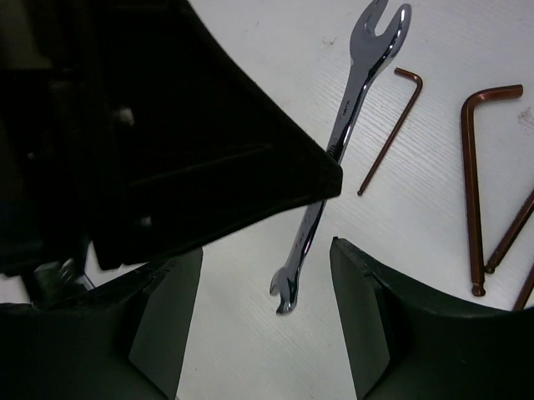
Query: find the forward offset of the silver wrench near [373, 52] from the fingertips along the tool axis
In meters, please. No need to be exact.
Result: about 0.04 meters
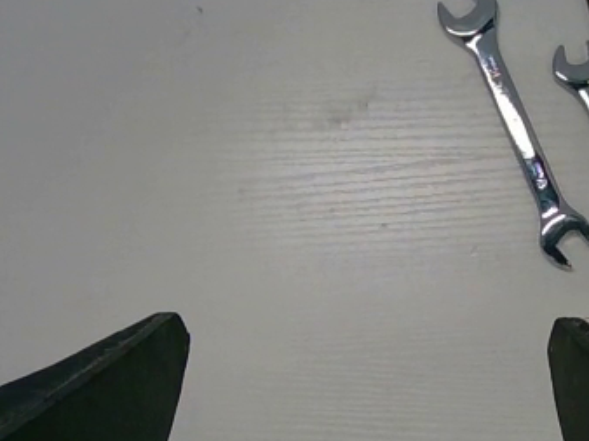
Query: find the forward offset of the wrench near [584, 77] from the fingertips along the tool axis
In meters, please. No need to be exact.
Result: about 0.19 meters
